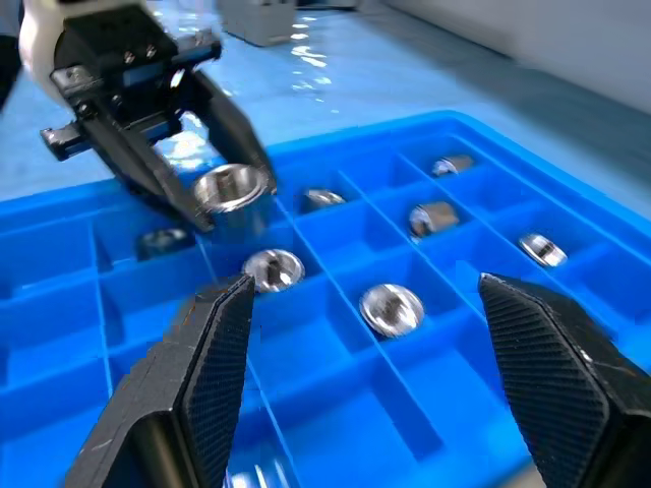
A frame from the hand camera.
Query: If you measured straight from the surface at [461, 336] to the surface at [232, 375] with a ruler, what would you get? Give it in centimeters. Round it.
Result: My estimate is 16 centimeters.
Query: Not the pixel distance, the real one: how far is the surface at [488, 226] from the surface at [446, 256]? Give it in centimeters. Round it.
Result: Roughly 3 centimeters.
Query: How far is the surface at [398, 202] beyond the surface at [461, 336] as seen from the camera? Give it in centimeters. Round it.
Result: by 7 centimeters
